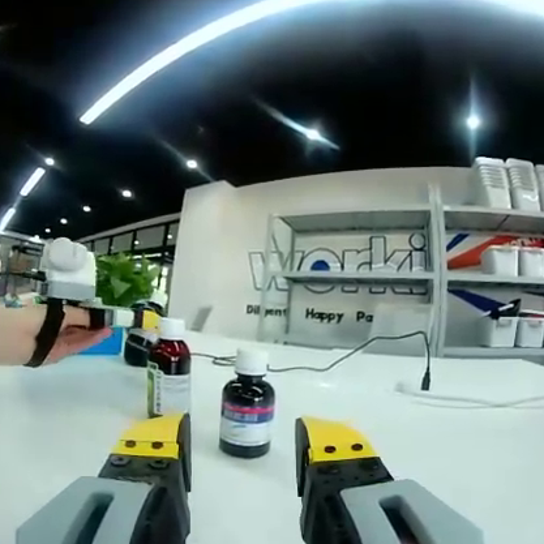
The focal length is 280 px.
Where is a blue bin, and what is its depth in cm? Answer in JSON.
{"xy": [103, 350], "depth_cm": 55.4}
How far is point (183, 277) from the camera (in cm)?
352.0
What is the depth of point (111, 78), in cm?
185.8
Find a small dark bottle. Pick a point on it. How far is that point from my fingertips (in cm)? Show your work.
Where the fingertips would meet: pixel (275, 398), depth ≈ 12.8 cm
Small dark bottle: pixel (248, 398), depth ≈ 21.4 cm
Forward = object depth − fingertip depth = 21.4 − 12.8 = 8.6 cm
Right of the fingertips ≈ -1.5 cm
Down from the fingertips ≈ 3.7 cm
Distance = √(forward² + right² + down²) = √(8.6² + (-1.5)² + 3.7²) = 9.5 cm
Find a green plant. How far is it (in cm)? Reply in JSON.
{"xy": [127, 281], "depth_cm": 85.4}
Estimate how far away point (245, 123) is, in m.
2.638
